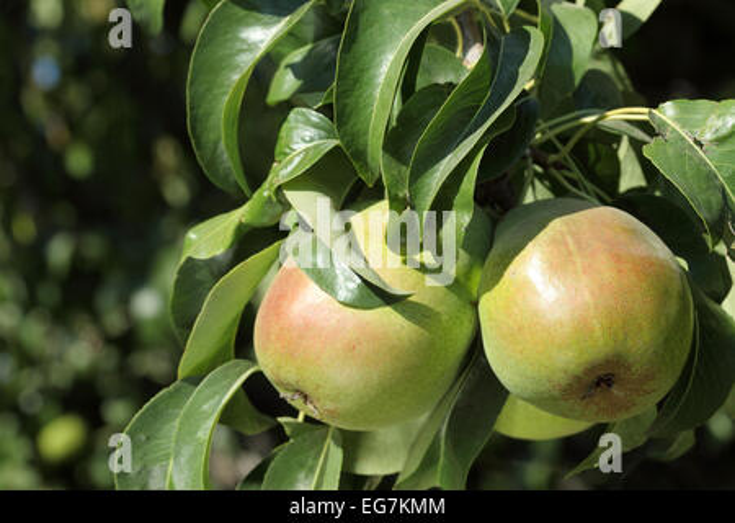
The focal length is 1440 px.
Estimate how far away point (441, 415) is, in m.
0.504
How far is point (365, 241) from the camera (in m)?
0.469
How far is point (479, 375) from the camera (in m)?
0.494
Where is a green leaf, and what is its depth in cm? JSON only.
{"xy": [471, 113], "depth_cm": 45.1}
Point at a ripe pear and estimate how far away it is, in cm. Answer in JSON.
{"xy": [368, 339], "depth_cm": 45.8}
